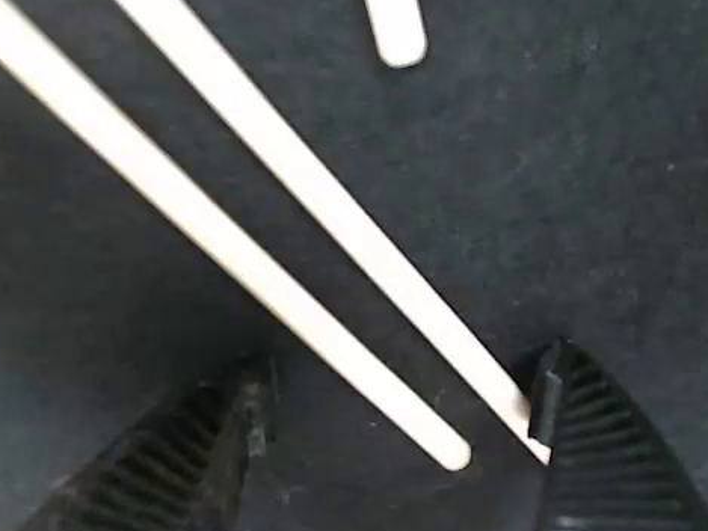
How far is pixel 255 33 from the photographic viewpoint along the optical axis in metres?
0.10

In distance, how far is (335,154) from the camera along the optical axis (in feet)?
0.35

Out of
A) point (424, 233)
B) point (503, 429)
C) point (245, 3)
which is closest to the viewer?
point (245, 3)

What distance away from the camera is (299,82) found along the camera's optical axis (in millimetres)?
100

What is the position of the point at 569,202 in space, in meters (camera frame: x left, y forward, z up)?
(-0.035, 0.116, 0.010)

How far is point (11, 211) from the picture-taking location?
10.4cm

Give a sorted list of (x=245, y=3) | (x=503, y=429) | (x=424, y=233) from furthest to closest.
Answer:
(x=503, y=429) → (x=424, y=233) → (x=245, y=3)

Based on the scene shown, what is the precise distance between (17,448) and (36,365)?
2.1cm

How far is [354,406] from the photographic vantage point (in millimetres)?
133

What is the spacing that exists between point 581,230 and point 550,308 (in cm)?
1.6

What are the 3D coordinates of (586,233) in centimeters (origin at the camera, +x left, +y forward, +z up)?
(-3.9, 11.9, 0.5)

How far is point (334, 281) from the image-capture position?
0.388ft

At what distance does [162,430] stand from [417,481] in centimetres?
6.4

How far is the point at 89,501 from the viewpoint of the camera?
0.09m

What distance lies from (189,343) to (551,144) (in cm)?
7.0

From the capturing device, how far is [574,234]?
0.12 meters

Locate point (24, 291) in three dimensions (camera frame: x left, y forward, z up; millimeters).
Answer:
(55, 112, -4)

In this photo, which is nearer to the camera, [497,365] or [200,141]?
[200,141]

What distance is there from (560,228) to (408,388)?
41mm

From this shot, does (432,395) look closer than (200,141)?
No

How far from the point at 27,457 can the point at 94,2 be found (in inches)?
3.45

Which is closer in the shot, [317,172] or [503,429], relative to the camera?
[317,172]

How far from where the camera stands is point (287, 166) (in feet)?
0.35
